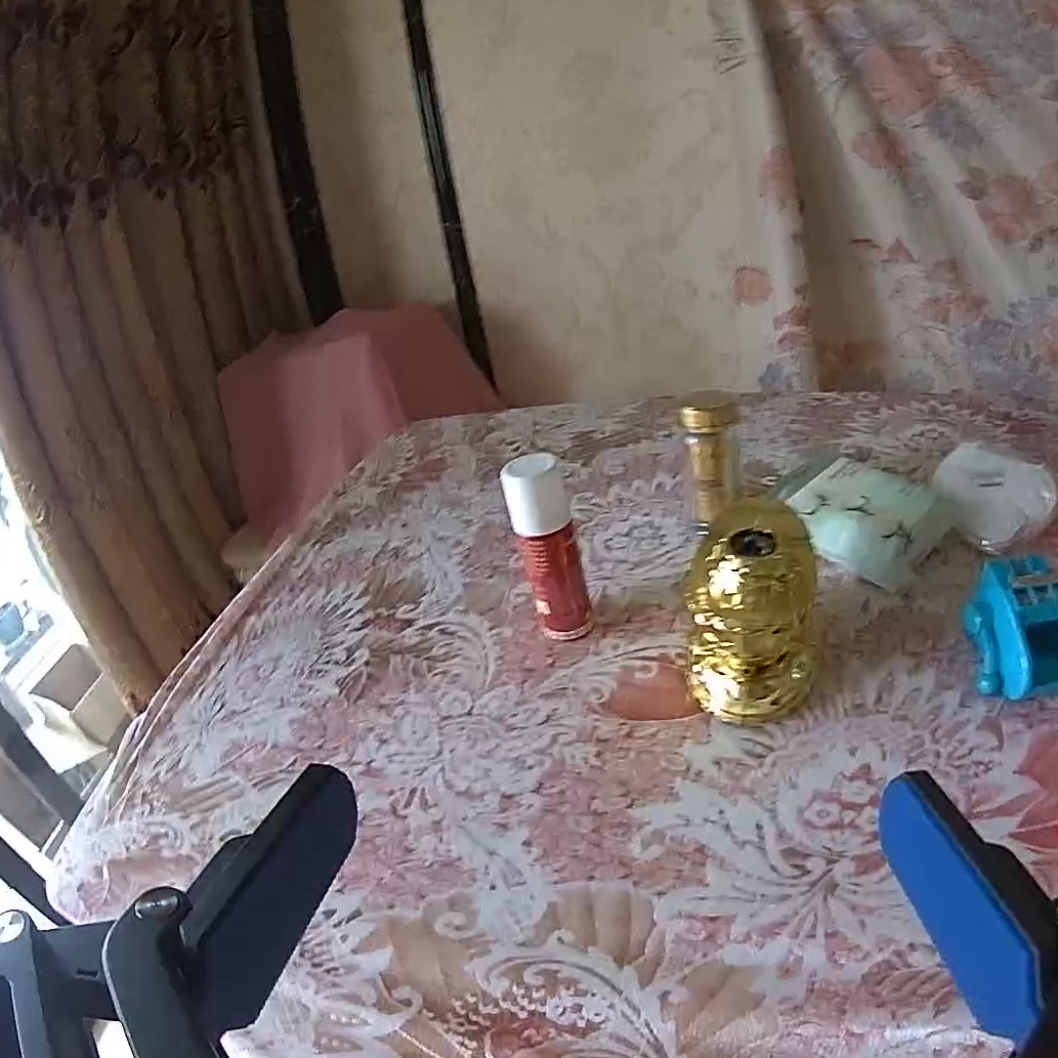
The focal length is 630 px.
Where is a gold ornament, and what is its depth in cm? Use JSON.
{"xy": [753, 623], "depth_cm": 29.5}
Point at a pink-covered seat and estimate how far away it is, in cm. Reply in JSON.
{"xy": [340, 395], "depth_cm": 86.8}
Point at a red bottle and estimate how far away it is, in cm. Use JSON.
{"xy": [545, 551], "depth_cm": 35.6}
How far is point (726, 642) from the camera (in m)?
0.301
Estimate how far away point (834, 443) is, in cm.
55.5
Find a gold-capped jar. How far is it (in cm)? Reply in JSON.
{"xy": [709, 457], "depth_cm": 43.1}
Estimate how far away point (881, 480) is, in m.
0.397
